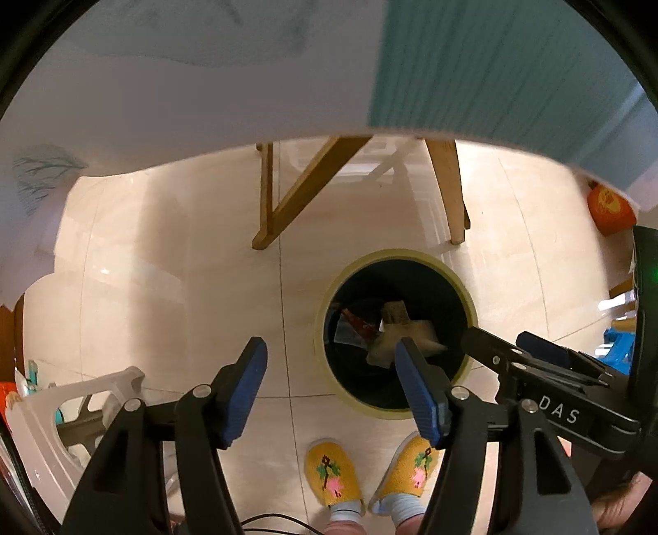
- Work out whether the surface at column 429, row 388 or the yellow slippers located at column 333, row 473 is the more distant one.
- I think the yellow slippers located at column 333, row 473.
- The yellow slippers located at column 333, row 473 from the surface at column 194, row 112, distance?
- My estimate is 59.9 cm.
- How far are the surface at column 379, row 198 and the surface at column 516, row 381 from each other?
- Estimated: 61.9 cm.
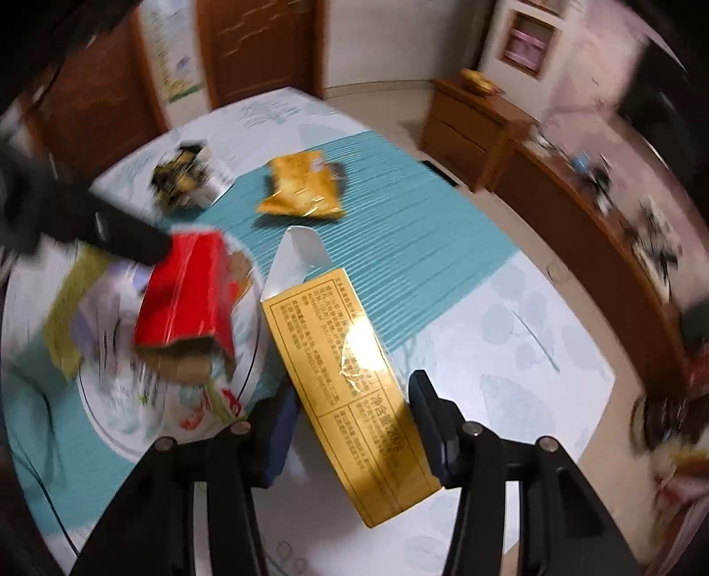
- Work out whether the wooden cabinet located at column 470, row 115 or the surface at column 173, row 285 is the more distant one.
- I think the wooden cabinet located at column 470, row 115.
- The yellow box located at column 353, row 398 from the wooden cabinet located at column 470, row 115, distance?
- My estimate is 140.3 cm.
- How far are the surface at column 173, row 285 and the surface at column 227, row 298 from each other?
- Estimated: 3.5 cm.
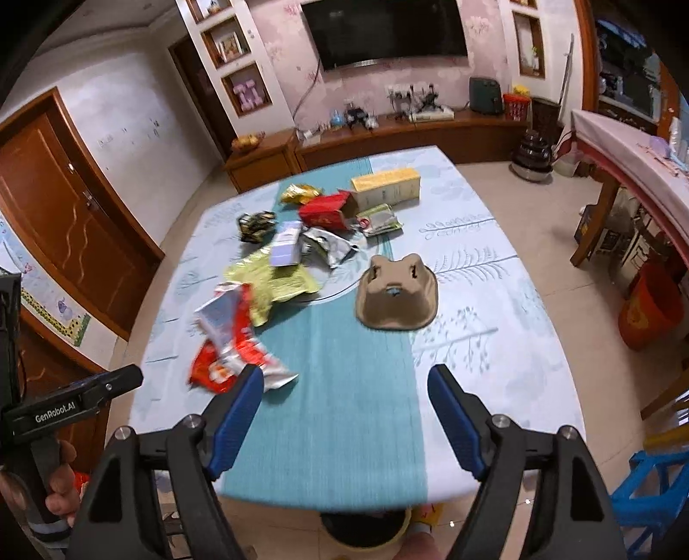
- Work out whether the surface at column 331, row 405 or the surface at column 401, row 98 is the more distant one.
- I think the surface at column 401, row 98.
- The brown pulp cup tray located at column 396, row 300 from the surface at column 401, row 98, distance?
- My estimate is 197.4 cm.
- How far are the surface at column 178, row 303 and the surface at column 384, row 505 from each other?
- Estimated: 47.2 cm.
